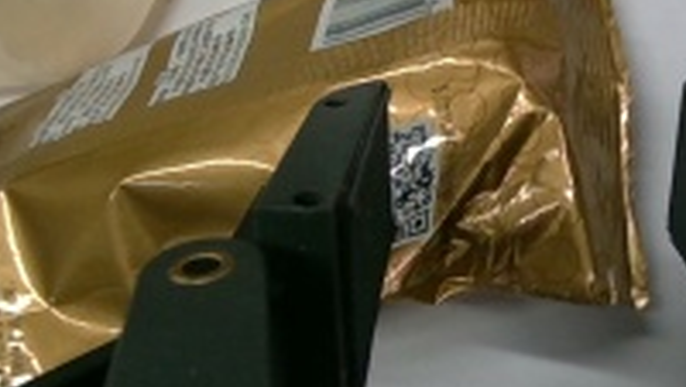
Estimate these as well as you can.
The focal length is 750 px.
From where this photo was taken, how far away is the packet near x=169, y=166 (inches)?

5.4 inches

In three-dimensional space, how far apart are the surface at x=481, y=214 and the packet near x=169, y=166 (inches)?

2.4 inches

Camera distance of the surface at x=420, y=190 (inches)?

4.1 inches

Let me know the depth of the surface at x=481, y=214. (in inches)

4.0 inches

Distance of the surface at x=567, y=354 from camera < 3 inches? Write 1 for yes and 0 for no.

0

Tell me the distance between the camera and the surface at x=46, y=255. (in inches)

6.4 inches

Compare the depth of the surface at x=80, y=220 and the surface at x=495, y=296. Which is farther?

the surface at x=80, y=220

